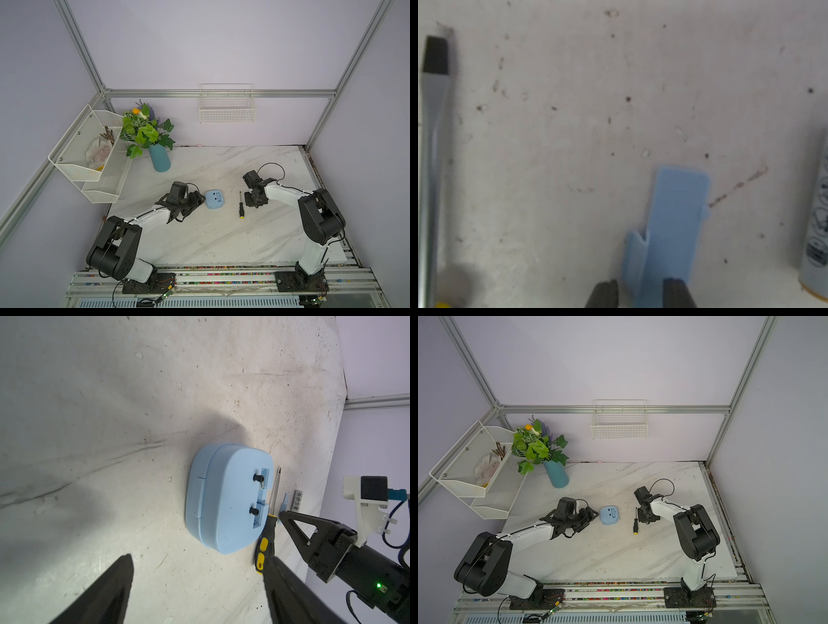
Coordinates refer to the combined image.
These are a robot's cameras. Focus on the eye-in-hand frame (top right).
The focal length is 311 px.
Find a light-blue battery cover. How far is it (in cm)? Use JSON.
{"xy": [675, 215], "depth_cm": 9.7}
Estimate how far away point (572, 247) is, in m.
0.097
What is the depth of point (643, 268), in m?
0.099
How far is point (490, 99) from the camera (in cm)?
8.8
